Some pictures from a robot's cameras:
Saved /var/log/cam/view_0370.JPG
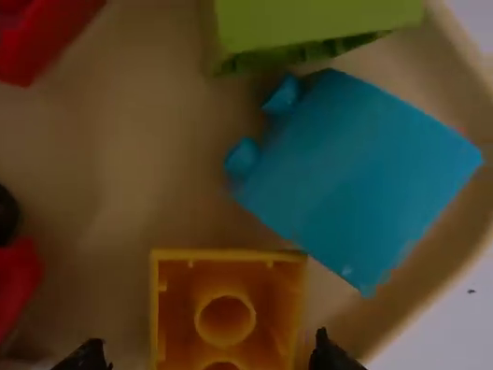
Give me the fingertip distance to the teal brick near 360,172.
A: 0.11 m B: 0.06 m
B
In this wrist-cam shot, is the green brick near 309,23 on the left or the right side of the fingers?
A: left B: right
B
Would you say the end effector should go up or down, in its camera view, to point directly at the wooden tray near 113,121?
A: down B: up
B
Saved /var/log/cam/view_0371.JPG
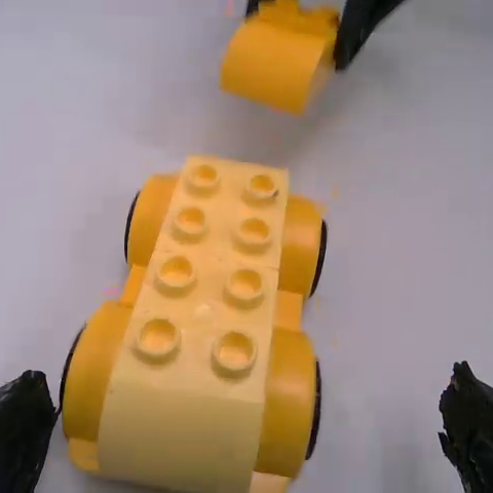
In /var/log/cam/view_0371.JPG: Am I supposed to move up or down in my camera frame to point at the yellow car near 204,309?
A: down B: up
B
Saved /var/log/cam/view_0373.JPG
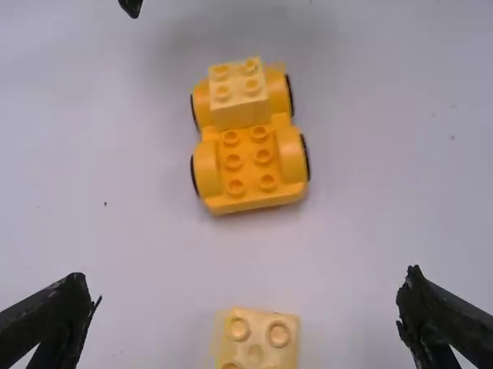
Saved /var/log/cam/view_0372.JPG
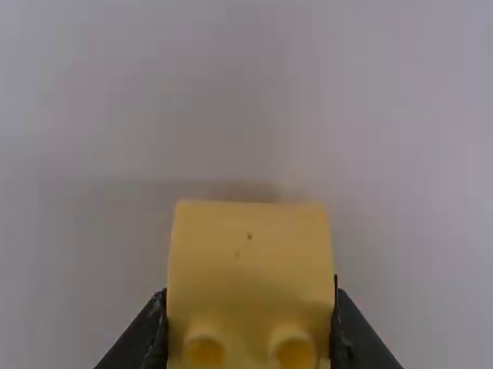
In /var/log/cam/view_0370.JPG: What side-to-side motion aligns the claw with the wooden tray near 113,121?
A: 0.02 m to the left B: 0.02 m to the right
A
